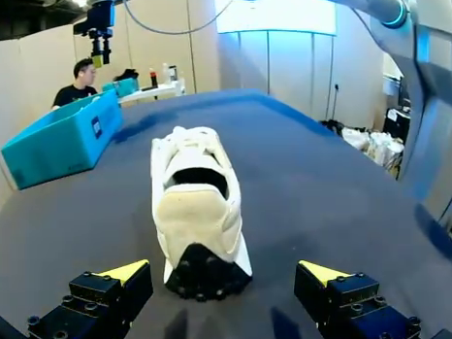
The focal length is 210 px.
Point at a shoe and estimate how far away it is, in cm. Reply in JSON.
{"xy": [198, 196], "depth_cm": 13.5}
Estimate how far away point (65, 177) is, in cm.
40.3
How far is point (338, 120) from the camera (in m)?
2.310
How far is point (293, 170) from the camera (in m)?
0.365
